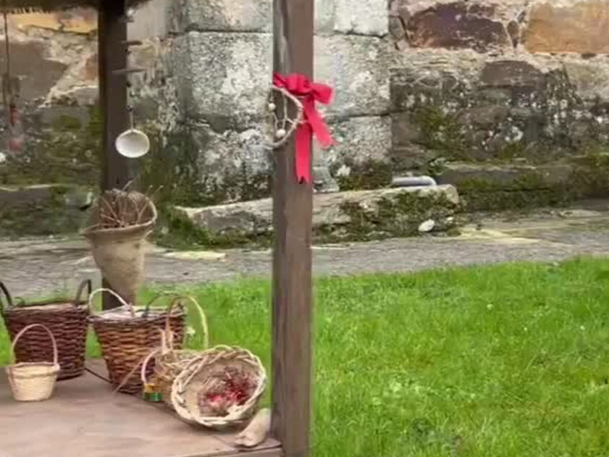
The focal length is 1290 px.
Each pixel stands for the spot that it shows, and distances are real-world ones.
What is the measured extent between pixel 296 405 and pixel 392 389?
136 centimetres

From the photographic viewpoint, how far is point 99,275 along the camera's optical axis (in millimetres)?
6535

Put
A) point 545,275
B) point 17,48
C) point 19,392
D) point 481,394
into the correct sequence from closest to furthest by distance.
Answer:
point 19,392
point 481,394
point 545,275
point 17,48

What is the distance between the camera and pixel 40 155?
24.9 feet

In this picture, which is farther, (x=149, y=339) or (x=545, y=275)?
(x=545, y=275)

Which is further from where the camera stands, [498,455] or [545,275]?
[545,275]

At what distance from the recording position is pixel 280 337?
9.90ft

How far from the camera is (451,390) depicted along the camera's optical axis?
14.3 feet

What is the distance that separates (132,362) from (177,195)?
3844 millimetres

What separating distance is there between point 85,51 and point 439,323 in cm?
330

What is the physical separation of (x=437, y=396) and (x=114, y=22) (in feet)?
5.34

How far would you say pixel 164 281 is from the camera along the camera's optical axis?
6202mm

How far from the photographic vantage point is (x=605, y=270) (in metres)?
5.48

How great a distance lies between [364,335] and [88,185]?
10.0 ft

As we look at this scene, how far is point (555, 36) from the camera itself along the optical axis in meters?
8.80

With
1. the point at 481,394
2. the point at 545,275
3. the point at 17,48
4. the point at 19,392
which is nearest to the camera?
the point at 19,392

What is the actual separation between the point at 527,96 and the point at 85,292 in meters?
4.31

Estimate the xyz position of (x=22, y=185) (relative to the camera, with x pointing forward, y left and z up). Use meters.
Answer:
(7.51, 1.63, 0.25)

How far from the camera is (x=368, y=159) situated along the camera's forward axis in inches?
309

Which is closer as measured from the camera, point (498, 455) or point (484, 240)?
point (498, 455)

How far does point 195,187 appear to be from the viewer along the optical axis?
734 centimetres

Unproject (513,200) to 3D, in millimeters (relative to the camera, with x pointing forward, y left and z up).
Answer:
(8756, -1421, 192)

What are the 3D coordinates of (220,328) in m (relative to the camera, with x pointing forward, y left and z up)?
(5.12, 0.33, -0.40)
